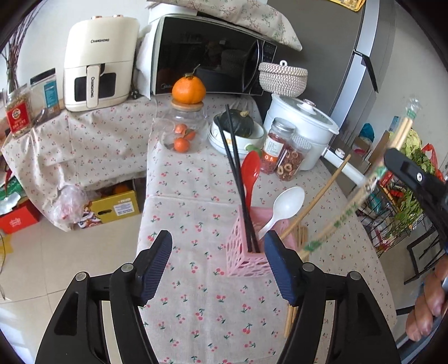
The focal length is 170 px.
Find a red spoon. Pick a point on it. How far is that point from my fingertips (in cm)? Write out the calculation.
Where the fingertips would meet: at (218, 233), depth ≈ 13.1 cm
Red spoon: at (251, 166), depth ≈ 21.4 cm
Forward = object depth − fingertip depth = 21.4 − 13.1 = 8.3 cm
Right of the fingertips ≈ 4.1 cm
Down from the fingertips ≈ -6.4 cm
Distance = √(forward² + right² + down²) = √(8.3² + 4.1² + (-6.4)²) = 11.3 cm
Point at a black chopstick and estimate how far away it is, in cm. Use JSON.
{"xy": [248, 221], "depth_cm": 22.4}
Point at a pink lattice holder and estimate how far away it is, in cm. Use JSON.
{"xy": [243, 263], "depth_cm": 20.8}
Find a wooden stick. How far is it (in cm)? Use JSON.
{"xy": [304, 212], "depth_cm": 20.1}
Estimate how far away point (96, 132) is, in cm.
39.4
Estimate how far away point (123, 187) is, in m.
0.568
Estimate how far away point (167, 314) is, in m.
0.187
